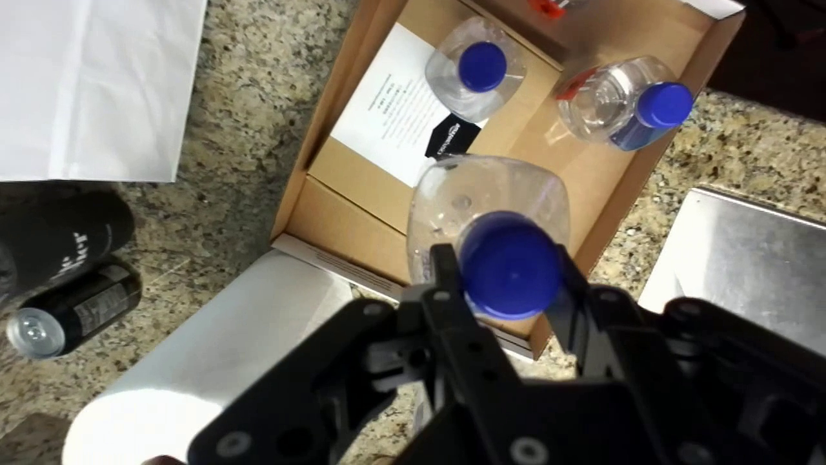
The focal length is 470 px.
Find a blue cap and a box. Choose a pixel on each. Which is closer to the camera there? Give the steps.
Blue cap: at (483, 62), depth ≈ 29.6 cm
Box: at (617, 30), depth ≈ 47.4 cm
Depths: 29.6 < 47.4
Closer to the camera: blue cap
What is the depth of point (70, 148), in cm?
32.7
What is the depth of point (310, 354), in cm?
10.4
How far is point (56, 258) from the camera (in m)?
0.444
